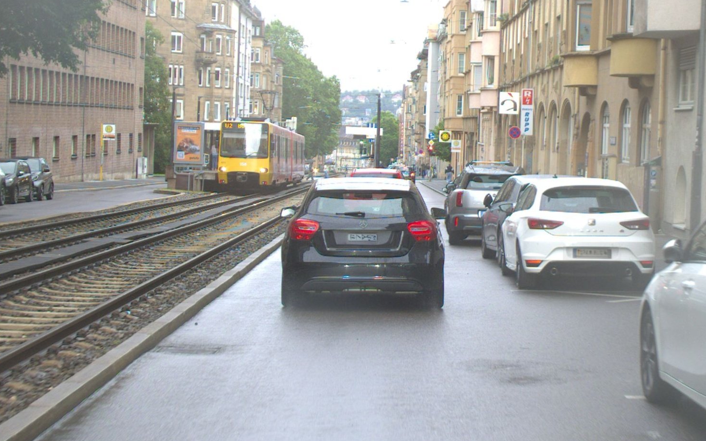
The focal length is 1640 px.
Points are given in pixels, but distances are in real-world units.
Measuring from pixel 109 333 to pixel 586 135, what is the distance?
141 ft

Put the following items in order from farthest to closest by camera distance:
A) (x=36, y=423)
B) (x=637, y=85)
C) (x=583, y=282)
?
(x=637, y=85) > (x=583, y=282) > (x=36, y=423)

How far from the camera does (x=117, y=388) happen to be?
1121 centimetres

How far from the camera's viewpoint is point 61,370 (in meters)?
12.6

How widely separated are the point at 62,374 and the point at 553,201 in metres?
9.90

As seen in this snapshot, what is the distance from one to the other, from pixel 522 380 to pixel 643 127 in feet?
107

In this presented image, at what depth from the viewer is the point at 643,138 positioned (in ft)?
143

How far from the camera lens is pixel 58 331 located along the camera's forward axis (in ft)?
50.9

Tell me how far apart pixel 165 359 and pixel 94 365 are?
60 cm

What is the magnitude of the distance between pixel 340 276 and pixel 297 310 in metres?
0.67

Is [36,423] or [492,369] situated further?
[492,369]

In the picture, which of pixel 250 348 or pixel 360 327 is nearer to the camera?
pixel 250 348

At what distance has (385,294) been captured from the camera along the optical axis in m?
17.1

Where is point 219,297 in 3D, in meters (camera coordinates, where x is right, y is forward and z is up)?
(-1.44, 17.84, -0.83)

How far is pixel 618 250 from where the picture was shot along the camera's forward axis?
20.4 meters

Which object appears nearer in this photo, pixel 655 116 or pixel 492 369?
pixel 492 369

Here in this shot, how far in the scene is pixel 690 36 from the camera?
3571cm

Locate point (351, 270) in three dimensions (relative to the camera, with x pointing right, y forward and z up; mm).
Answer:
(-19, 16895, -510)

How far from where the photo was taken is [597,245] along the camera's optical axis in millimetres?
20361

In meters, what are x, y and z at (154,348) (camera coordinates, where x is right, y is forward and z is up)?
(-1.59, 13.24, -1.03)

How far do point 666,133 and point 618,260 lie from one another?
67.5 feet

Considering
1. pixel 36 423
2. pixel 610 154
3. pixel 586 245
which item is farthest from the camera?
pixel 610 154

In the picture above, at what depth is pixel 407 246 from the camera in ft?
55.8
